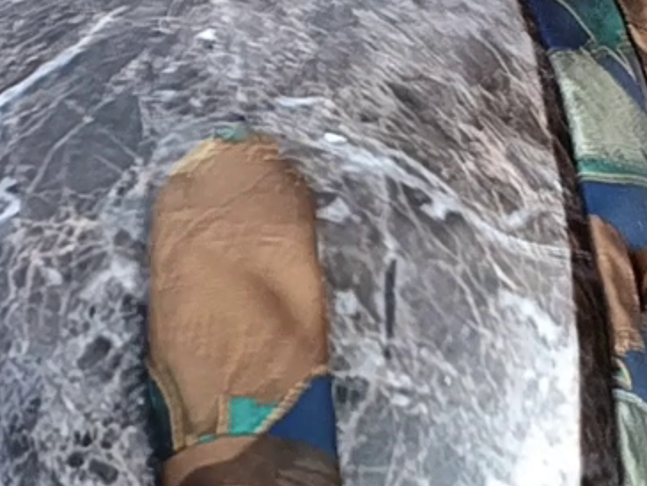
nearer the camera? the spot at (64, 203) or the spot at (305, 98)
The spot at (64, 203)
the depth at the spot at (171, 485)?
92 mm
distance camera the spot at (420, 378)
114 mm
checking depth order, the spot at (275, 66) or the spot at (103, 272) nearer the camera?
The spot at (103, 272)
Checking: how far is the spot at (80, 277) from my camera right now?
115 mm
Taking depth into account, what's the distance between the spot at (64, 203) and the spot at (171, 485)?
65 mm
